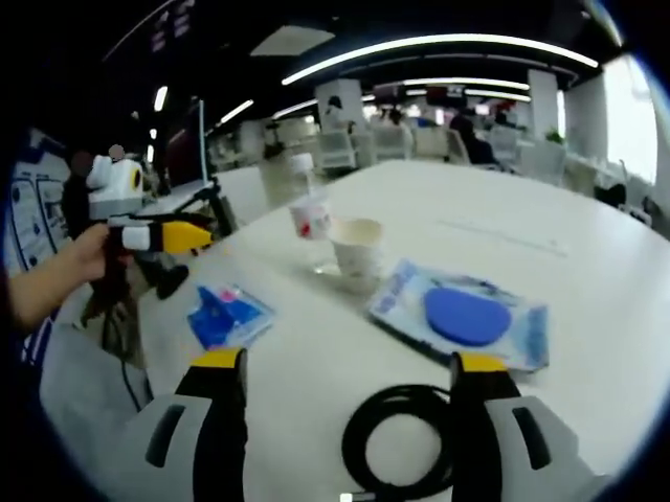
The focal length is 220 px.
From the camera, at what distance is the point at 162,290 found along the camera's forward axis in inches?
13.91

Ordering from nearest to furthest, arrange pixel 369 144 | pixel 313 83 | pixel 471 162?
pixel 471 162, pixel 369 144, pixel 313 83

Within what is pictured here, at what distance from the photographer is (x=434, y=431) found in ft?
0.433

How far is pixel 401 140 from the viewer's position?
243.6cm

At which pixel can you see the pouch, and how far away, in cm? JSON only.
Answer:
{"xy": [466, 319], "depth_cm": 21.2}

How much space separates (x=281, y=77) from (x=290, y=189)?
9.918ft

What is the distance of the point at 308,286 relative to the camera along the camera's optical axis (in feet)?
1.060

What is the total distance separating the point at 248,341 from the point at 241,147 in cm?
581.4

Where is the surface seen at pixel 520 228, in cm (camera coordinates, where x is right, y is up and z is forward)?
(36.9, 5.6, 36.0)

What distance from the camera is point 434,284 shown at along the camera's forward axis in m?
0.271

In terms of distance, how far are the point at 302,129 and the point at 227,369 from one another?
568.1 centimetres

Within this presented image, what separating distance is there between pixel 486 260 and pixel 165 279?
0.629m

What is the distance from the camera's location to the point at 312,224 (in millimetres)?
294

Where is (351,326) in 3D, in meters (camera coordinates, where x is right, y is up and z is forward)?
(0.007, -0.083, 0.250)

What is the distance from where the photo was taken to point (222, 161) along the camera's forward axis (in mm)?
4537

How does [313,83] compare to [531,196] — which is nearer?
[531,196]

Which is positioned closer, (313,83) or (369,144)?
(369,144)

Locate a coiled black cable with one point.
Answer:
(403,445)

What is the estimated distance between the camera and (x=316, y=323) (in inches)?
10.26
